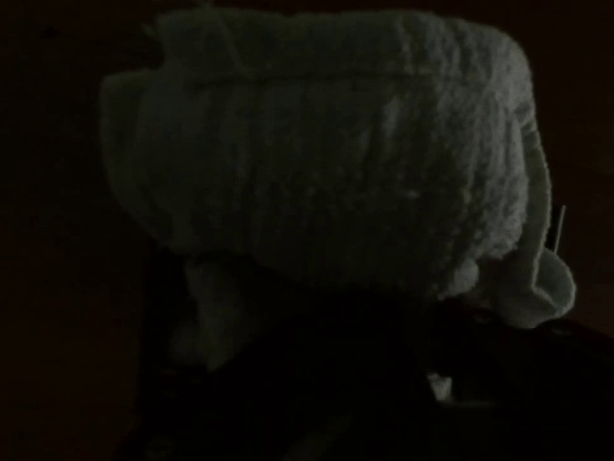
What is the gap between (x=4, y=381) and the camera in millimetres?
248

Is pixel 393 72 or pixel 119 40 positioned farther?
pixel 119 40

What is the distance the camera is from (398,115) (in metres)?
0.107

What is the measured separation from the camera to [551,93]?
0.989ft

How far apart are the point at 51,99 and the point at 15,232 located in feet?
0.226

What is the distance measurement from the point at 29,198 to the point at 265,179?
0.182m

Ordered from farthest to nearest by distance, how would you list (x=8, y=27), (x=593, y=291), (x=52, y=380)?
(x=593, y=291), (x=52, y=380), (x=8, y=27)

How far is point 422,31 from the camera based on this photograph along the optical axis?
0.107 meters

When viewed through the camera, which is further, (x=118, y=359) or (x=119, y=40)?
(x=118, y=359)

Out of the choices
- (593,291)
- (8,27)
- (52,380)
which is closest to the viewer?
(8,27)

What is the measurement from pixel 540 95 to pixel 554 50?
0.095ft

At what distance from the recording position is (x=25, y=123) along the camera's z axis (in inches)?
9.24

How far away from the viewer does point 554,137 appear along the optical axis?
306mm

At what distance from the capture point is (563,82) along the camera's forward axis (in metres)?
0.302

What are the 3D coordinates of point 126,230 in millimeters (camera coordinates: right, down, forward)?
(-96, 0, 252)

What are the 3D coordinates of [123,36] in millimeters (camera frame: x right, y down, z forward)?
(-92, -98, 240)

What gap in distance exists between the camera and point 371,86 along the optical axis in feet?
0.353

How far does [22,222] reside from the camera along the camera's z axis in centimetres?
24.0

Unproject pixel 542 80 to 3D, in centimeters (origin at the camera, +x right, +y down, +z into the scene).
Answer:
(15.1, -9.6, 29.8)

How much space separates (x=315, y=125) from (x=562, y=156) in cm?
26.3

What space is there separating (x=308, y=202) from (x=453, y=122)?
1.52 inches

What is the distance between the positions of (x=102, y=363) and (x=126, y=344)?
1.6cm

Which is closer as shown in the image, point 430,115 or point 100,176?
point 430,115
